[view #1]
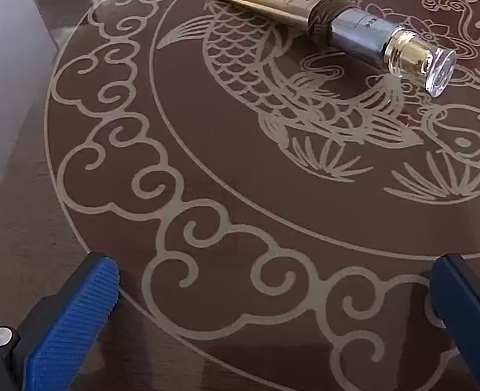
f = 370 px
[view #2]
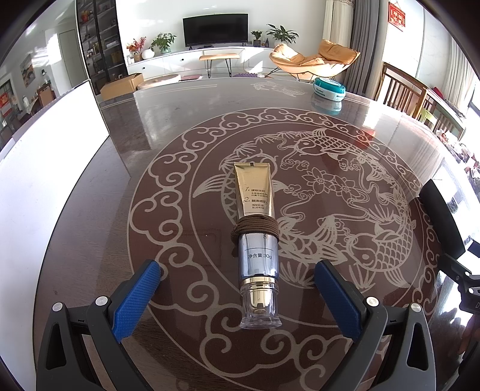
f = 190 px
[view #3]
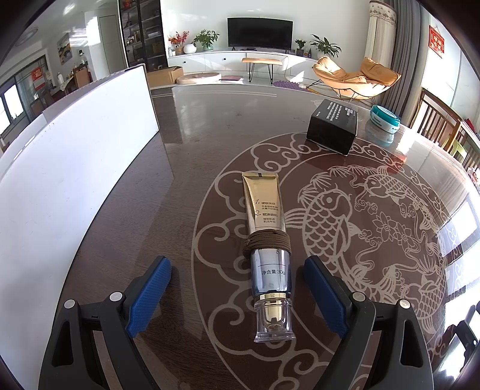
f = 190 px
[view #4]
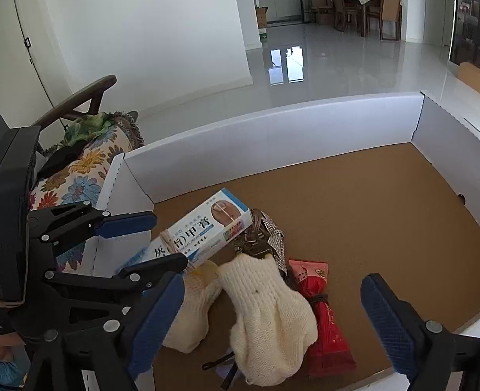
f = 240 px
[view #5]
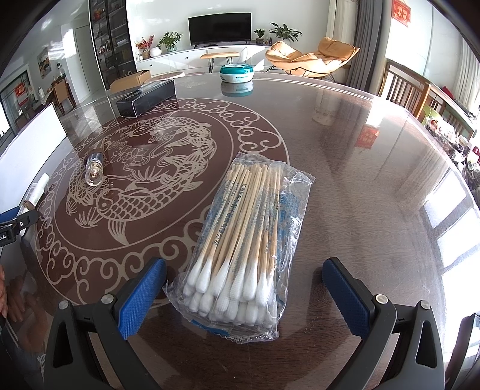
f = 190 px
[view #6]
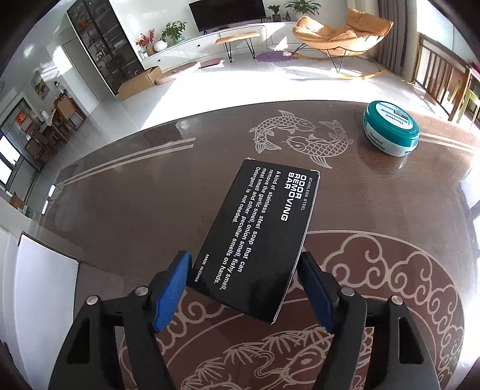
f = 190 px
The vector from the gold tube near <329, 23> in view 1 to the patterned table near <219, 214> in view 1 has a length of 9.7 cm.
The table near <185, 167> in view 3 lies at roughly 19.0 cm from the camera.
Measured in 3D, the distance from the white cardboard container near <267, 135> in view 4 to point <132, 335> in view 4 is 31.0 cm.
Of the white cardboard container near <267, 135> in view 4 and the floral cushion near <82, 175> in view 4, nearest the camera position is the white cardboard container.
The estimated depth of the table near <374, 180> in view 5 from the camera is 17.3 cm.
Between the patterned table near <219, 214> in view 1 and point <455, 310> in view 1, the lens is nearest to point <455, 310> in view 1.
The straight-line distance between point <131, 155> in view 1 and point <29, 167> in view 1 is 5.2 cm.
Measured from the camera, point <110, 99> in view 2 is 38.0 cm away.
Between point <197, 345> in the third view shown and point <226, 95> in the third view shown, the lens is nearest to point <197, 345> in the third view shown.
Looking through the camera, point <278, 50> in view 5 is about 169.6 cm away.
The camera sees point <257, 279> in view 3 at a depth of 10.0 cm.
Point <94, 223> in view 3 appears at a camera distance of 14.8 cm.
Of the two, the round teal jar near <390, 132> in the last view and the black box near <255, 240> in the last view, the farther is the round teal jar.
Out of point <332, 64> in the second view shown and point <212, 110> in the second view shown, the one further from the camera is point <332, 64> in the second view shown.
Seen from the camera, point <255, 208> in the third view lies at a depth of 13.5 cm.
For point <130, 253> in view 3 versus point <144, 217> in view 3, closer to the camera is point <130, 253> in view 3.
